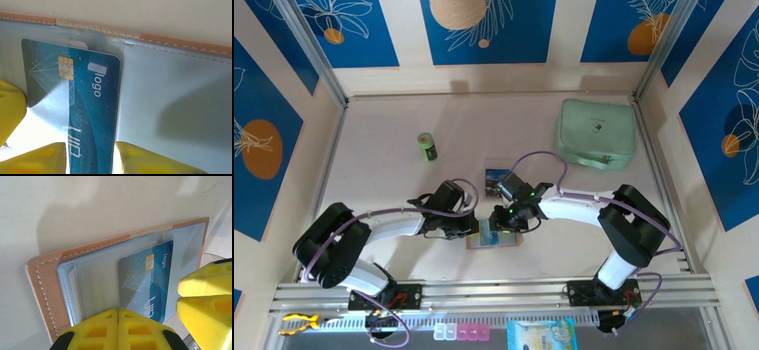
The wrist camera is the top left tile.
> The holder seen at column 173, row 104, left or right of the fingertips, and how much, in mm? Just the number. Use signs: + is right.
34
